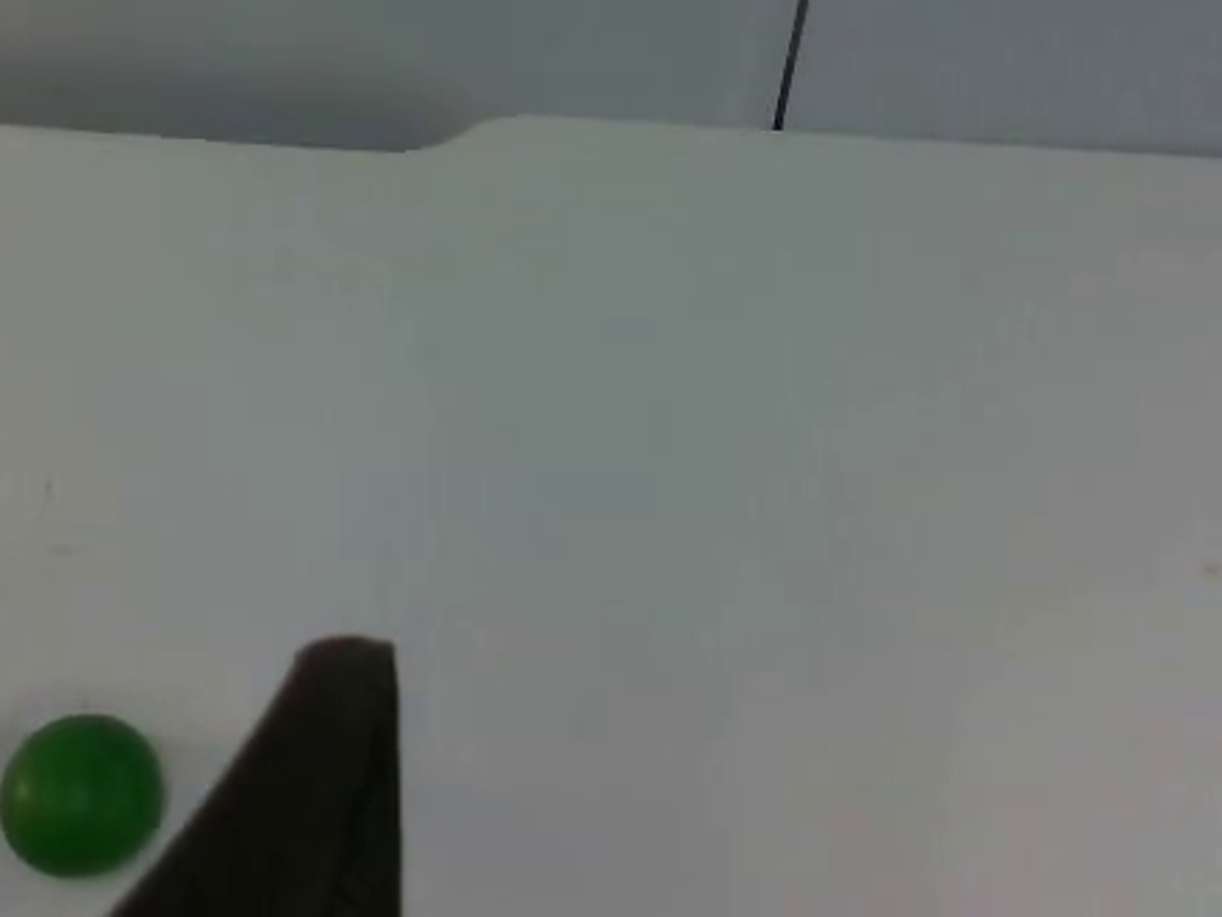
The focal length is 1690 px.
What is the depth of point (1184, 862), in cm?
49.4
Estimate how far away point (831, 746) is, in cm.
51.6
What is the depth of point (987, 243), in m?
0.667
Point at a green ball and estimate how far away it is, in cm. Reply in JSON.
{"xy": [79, 798], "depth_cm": 46.1}
